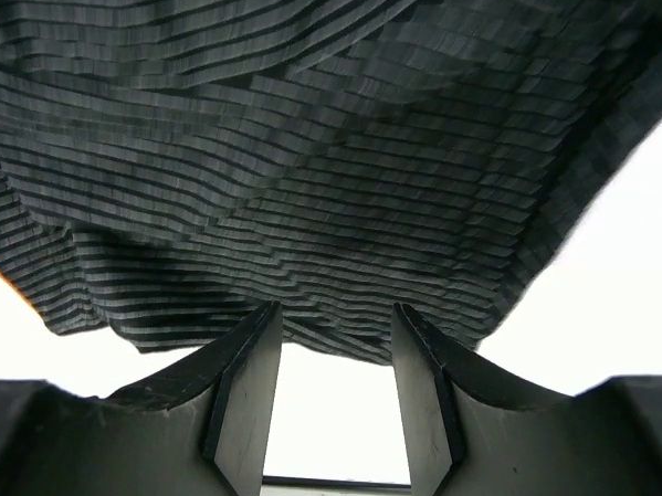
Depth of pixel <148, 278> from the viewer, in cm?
17.1cm

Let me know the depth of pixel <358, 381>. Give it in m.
0.206m

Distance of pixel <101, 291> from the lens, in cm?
17.0cm

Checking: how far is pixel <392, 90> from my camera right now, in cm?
11.6cm

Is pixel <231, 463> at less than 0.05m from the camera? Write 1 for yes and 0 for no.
0

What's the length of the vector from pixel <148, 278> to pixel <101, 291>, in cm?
1.9cm

